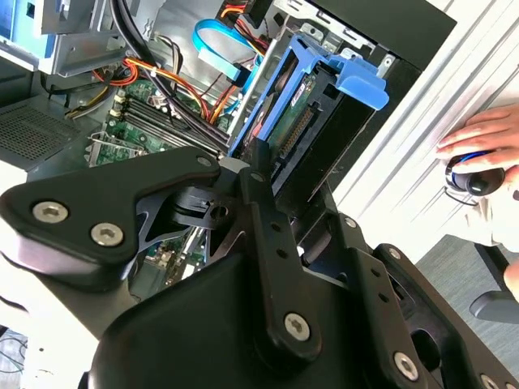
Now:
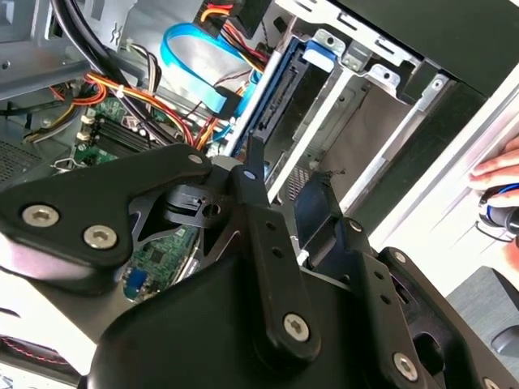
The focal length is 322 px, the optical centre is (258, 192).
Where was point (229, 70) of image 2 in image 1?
[237, 58]
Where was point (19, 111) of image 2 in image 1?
[63, 91]
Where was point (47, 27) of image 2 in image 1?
[100, 21]
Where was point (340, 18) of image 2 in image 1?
[318, 15]
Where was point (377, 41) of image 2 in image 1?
[344, 31]
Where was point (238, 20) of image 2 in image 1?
[249, 16]
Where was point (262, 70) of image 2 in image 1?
[263, 54]
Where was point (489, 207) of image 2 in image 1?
[453, 173]
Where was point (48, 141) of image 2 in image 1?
[83, 118]
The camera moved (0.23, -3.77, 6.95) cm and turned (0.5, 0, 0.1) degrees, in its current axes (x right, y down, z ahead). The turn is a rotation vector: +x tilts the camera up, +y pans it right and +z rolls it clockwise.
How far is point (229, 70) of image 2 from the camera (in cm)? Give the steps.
Match in image 1: (237, 58)
Lens distortion: small
With the camera's turn undone = (237, 58) rotated by (-0.5, 0, -0.1) degrees = (237, 61)
Disparity in y = 61 − 70 = -9 px, too small to triangulate
Depth ≈ 32.5 cm
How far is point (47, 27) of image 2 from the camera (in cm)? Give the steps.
Match in image 1: (100, 21)
Lens distortion: small
With the camera's turn undone = (100, 21) rotated by (-0.5, 0, -0.1) degrees = (100, 25)
Disparity in x = 100 − 47 = 53 px
Pixels from centre = 100 − 258 = -158 px
Depth = (focal length × move right − pixels from centre × move ahead) / disparity = (322 × 0.23 − (-158) × 6.95) / 53 = (74.06 − (-1098.1)) / 53 = 1172.16 / 53 = 22.1 cm
